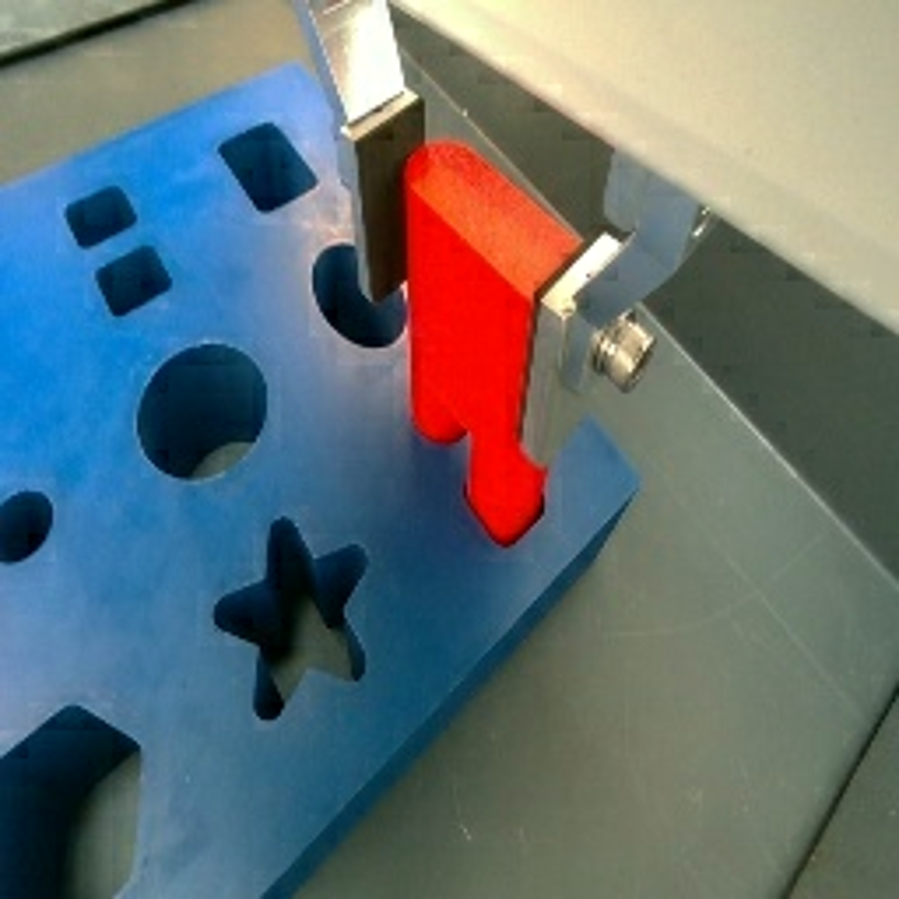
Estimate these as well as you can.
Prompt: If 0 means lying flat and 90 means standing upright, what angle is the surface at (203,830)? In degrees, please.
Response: 1 deg

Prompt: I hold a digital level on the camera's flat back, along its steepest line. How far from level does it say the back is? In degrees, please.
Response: 32 deg

